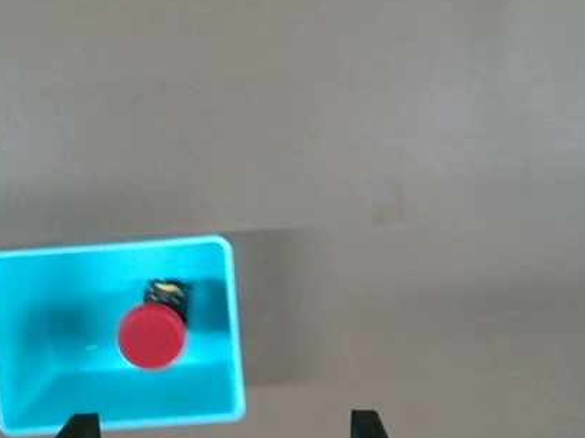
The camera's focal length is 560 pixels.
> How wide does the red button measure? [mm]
About 36 millimeters.
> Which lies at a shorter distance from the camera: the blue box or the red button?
The red button.
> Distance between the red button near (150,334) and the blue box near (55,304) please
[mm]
About 109 millimeters.
